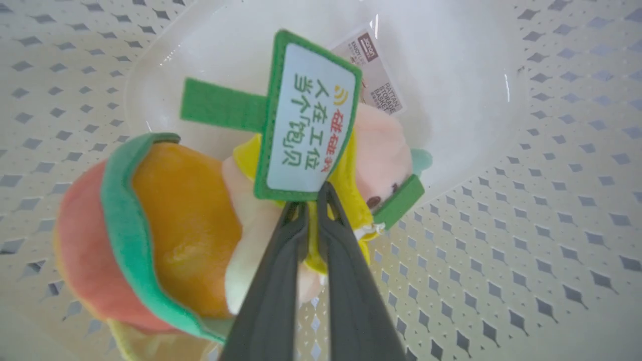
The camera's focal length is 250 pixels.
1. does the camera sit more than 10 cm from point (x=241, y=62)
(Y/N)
Y.
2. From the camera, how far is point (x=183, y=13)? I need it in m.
0.152 m.
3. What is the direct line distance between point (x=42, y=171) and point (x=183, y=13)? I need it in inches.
4.6 in.
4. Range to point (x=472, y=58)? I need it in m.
0.153 m.
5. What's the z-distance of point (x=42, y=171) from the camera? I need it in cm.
10.7 cm.
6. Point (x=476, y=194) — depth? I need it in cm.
16.6 cm.
